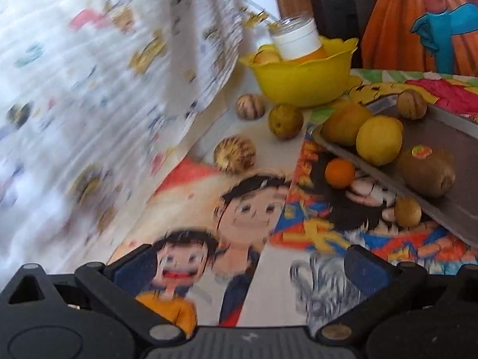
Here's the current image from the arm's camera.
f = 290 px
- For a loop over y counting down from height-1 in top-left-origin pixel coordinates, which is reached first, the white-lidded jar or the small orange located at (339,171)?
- The small orange
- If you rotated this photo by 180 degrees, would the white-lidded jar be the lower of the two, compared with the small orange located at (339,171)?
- Yes
